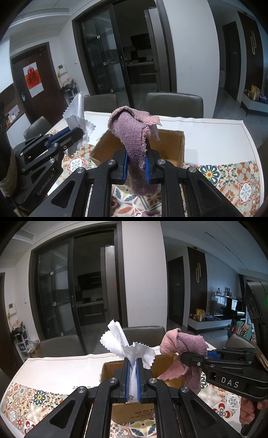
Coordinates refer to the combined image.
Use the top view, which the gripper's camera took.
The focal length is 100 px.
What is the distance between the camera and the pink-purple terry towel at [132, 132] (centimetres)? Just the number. 8.7
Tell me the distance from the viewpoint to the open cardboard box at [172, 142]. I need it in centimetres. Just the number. 28.7
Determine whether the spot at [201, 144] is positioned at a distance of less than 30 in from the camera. Yes.
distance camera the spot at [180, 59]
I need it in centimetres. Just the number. 100.5
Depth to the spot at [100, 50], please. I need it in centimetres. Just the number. 137.5
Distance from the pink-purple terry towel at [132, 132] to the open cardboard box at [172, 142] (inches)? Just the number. 9.4
